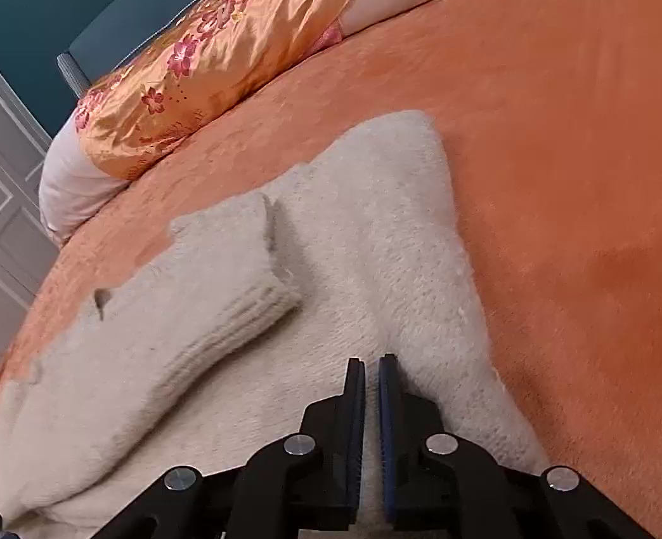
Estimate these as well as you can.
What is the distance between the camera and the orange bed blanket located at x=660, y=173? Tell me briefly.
4.4 inches or so.
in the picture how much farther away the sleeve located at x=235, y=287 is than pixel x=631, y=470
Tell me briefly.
3.9 inches, approximately.
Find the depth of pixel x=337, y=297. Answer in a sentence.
It's 5.8 inches away.
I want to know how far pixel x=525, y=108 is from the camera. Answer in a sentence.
It's roughly 7.3 inches from the lens.
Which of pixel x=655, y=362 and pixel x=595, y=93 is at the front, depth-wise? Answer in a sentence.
Pixel x=655, y=362 is nearer.
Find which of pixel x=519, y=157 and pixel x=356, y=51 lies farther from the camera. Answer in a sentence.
The more distant is pixel x=356, y=51.
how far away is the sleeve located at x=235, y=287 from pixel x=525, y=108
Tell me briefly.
Roughly 7.1 inches in a straight line.
